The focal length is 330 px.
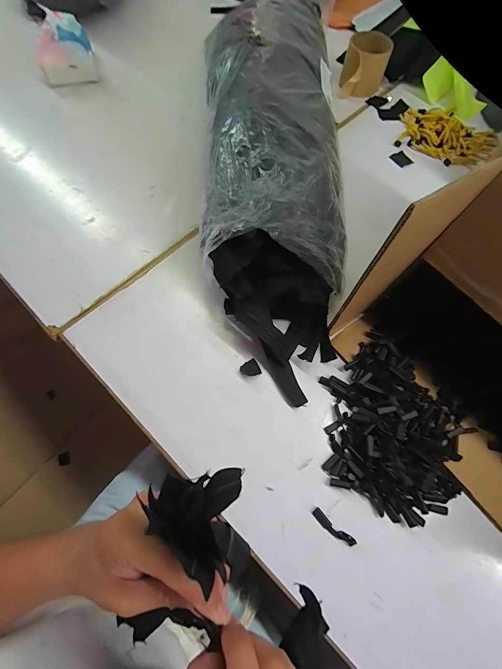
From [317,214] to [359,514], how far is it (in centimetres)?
35.7

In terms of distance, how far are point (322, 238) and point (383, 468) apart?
0.279 metres

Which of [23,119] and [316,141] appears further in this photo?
[23,119]

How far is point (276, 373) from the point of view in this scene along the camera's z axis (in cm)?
43.3

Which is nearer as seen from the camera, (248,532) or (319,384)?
(248,532)

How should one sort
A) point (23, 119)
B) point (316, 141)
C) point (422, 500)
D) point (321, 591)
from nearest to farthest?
point (321, 591) < point (422, 500) < point (316, 141) < point (23, 119)

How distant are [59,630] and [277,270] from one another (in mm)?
439

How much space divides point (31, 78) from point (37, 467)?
1102 millimetres

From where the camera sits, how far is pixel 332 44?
723 millimetres

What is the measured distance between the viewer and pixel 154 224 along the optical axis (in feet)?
1.729

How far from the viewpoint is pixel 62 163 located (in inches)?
22.62

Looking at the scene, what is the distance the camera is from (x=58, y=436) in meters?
1.156

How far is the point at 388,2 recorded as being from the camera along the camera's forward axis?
2.676 ft

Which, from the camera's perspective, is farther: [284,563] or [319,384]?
[319,384]

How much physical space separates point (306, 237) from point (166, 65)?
23.92 inches

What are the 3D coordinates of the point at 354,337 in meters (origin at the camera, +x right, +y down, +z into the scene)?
(0.148, 0.004, 0.465)

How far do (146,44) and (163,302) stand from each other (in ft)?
2.104

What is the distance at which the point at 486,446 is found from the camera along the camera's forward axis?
408 millimetres

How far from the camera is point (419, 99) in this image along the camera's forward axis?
2.185ft

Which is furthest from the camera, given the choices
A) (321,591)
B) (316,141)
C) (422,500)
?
(316,141)

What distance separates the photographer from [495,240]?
1.015 feet

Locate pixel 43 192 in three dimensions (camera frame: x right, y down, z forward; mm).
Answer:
(-348, -238, 544)

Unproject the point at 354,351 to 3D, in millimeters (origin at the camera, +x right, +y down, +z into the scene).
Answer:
(144, 23, 453)
